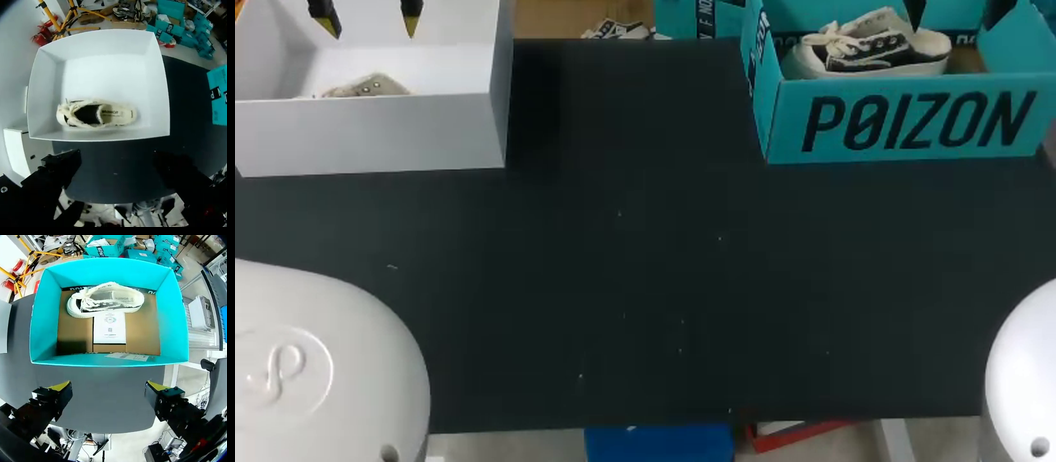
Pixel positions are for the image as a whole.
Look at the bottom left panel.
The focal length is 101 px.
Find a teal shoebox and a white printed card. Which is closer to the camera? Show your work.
Teal shoebox: pixel (108, 359), depth ≈ 23.3 cm
White printed card: pixel (109, 328), depth ≈ 34.6 cm
Comparison: 23.3 < 34.6
Answer: teal shoebox
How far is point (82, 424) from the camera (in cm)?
35.3
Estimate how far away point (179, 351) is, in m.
0.235
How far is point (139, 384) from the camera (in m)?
0.353
